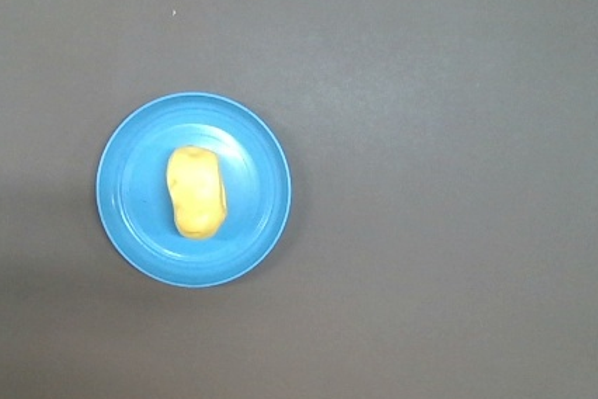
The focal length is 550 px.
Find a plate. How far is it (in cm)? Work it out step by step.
Pixel: (185, 118)
Edges: (97, 190), (291, 190)
Span in pixels = 291 - 97 = 194 px
Real span ≈ 19.6 cm
Distance from the camera = focal length · real span / span in pixels = 550 · 19.6 / 194 = 55.6 cm
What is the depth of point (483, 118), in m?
0.54
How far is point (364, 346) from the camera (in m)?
0.59
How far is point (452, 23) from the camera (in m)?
0.53
